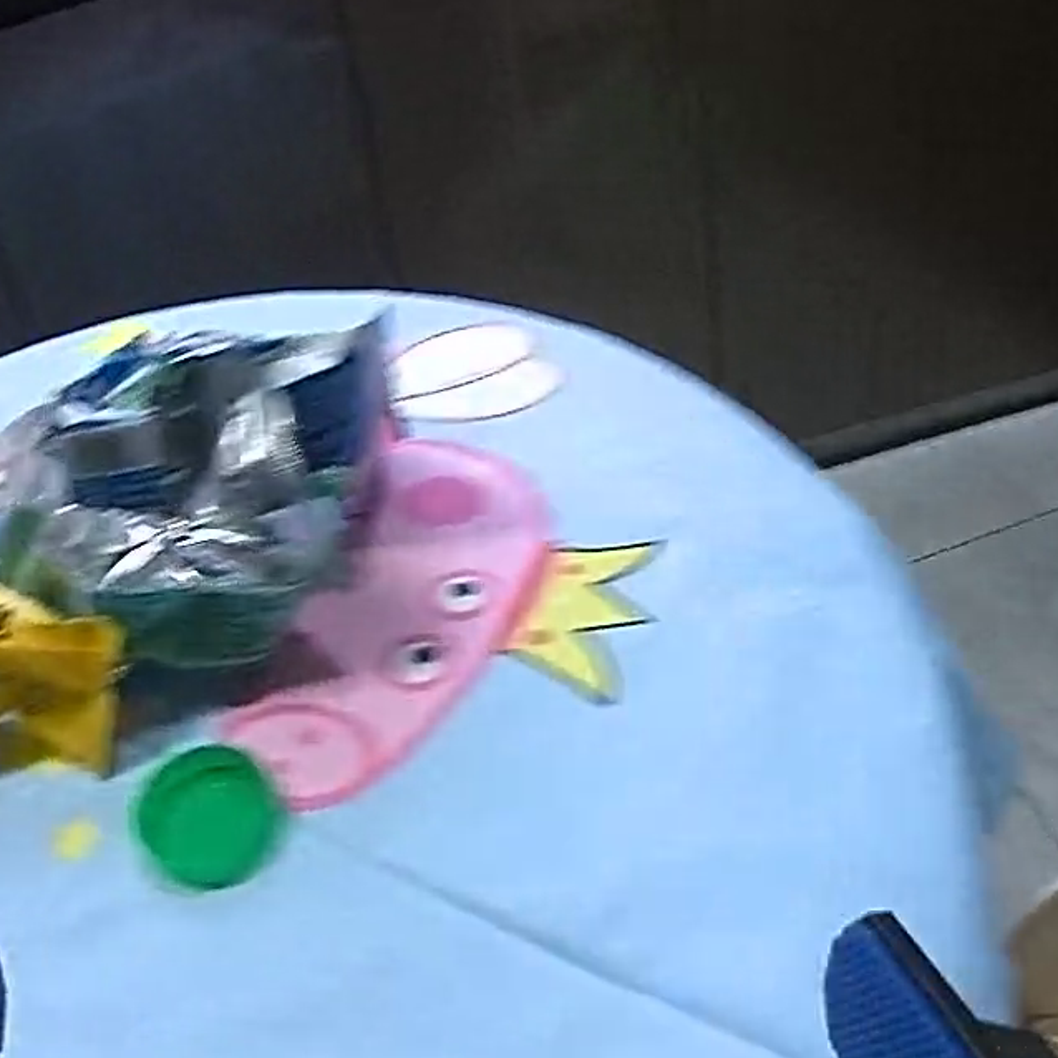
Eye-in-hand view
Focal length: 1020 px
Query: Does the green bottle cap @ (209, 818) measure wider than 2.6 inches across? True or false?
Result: False
